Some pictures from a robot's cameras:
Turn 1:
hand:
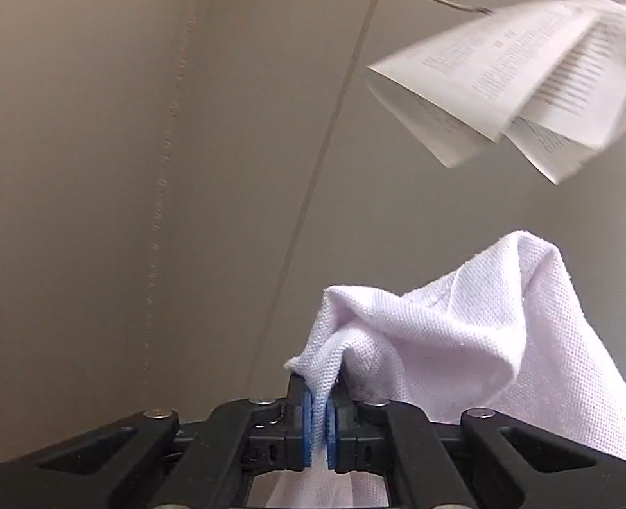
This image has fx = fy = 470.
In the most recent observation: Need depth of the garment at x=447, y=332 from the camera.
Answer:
0.4 ft
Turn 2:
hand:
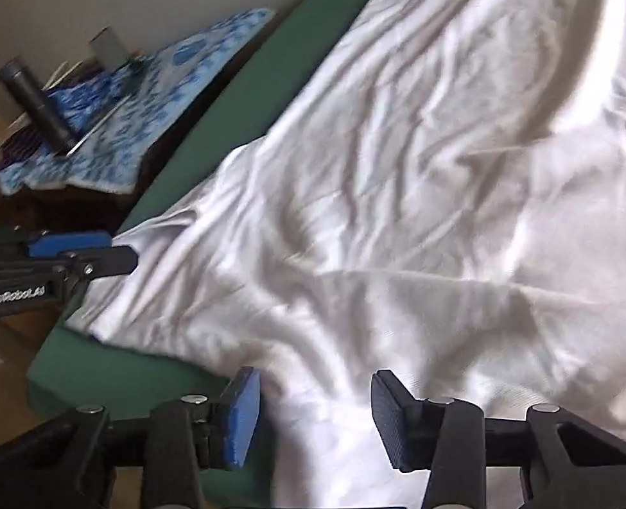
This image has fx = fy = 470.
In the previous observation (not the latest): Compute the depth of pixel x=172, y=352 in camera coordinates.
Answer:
5.7 ft
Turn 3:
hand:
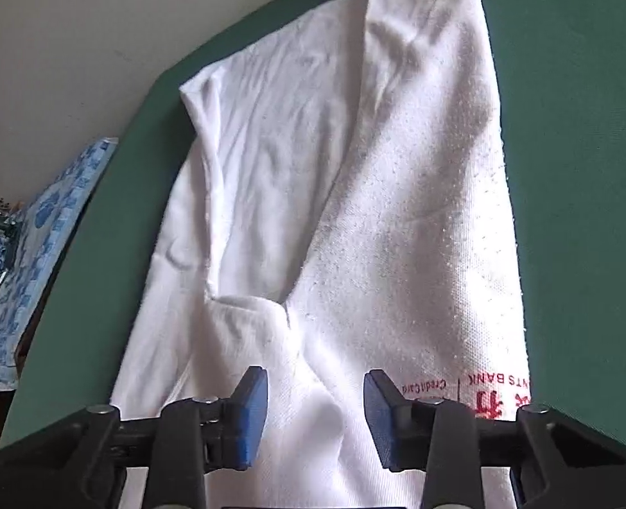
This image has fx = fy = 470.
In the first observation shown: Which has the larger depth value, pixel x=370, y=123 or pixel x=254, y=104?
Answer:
pixel x=254, y=104
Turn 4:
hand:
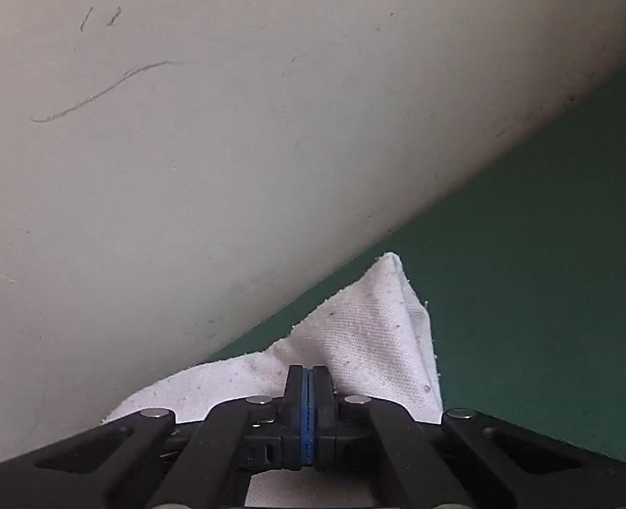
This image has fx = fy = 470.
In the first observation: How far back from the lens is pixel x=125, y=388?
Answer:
6.2 ft
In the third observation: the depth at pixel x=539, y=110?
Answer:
0.7 ft
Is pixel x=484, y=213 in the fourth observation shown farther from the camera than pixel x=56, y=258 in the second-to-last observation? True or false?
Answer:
false
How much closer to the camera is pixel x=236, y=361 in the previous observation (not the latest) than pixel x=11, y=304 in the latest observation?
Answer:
0.3 ft
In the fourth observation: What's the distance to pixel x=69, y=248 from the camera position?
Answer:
0.9 ft
